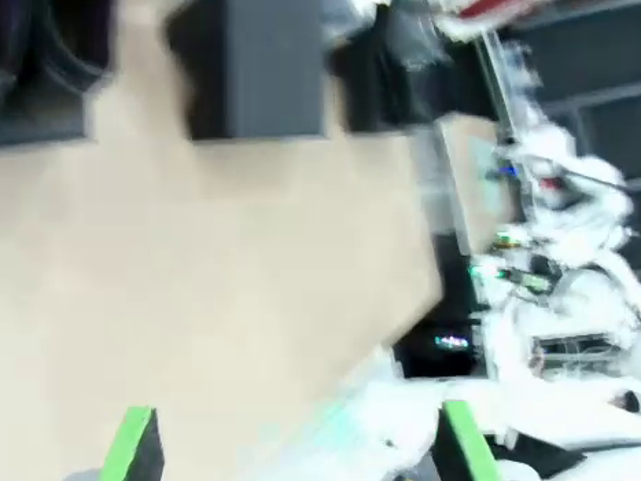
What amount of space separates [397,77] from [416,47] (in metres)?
0.066

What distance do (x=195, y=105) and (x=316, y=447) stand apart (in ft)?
2.142

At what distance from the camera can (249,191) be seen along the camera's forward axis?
61.9 centimetres

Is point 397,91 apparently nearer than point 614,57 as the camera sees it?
Yes

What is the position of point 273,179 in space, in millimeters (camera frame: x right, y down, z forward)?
(-62, -83, 667)

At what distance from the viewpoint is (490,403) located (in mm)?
916

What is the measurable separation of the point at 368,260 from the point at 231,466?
18.28 inches

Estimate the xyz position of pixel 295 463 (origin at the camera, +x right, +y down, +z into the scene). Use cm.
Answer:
(-4.2, 39.1, 81.5)

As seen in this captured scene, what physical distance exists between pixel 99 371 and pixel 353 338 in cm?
46.1

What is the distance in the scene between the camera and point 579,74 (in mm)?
3776

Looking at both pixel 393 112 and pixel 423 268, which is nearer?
pixel 393 112

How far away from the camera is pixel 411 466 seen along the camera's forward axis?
106.5 centimetres

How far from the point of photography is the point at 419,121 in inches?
35.06

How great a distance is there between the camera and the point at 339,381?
723 millimetres

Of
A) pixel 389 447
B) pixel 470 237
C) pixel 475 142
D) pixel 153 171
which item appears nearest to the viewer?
pixel 153 171

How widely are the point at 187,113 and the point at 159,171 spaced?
0.276 ft

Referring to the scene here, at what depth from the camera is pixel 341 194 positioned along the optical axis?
32.45 inches

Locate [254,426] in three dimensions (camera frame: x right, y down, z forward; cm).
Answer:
(-7.6, 21.5, 54.5)

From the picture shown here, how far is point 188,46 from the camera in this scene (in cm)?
52.0

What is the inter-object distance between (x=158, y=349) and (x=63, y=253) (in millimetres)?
133

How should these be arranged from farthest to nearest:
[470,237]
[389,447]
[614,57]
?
[614,57]
[470,237]
[389,447]

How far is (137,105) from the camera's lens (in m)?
0.482

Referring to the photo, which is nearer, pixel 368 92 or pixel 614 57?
pixel 368 92
